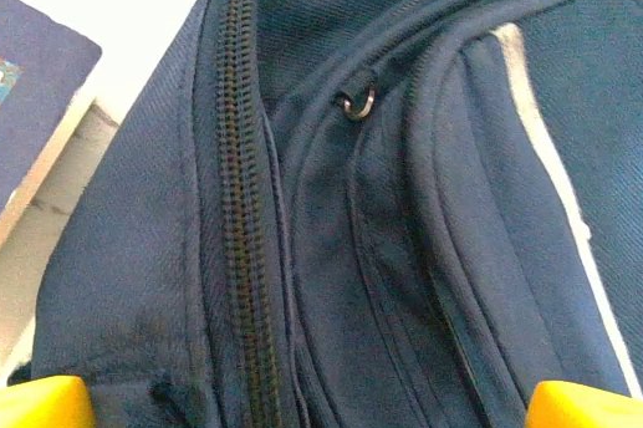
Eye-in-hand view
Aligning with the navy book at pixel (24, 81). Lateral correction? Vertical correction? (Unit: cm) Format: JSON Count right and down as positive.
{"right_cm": -5.7, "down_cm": -5.5}
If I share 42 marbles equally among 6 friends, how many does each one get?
Each friend gets 7 marbles.
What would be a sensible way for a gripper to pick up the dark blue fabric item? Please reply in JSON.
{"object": "dark blue fabric item", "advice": "pinch a thick fold of the fabric firmly and lift slowly, since it is soft and may sag", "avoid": "catching the gripper tips in the zipper teeth"}
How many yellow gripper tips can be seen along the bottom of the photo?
two
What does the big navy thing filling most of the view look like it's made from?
It seems to be made of a woven fabric with a fine diagonal texture.
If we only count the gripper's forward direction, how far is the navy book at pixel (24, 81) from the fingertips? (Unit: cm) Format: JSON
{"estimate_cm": 3.1}
